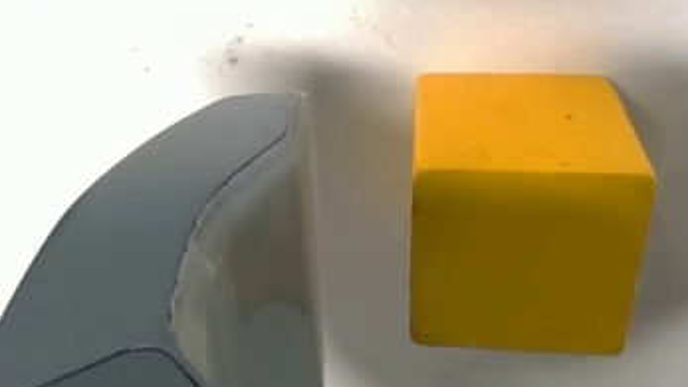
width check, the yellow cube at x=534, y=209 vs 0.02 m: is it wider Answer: Yes
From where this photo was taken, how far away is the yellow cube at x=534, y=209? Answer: 118 mm
